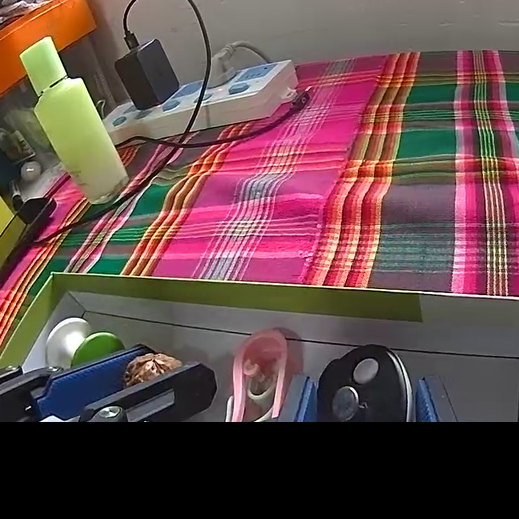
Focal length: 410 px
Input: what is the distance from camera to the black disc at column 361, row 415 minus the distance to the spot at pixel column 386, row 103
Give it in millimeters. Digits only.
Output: -196
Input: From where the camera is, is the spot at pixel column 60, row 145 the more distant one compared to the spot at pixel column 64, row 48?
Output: No
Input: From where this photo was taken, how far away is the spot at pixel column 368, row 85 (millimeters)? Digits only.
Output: 340
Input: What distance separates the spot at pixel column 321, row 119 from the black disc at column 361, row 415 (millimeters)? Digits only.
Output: 247
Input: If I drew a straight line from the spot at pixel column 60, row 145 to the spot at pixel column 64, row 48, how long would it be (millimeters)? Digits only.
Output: 277
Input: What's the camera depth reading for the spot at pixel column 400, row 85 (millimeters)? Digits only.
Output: 320
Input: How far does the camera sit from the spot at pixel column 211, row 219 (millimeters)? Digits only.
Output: 258
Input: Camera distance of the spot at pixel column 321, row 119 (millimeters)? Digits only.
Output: 314
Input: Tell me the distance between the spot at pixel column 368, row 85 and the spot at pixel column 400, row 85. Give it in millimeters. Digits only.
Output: 31
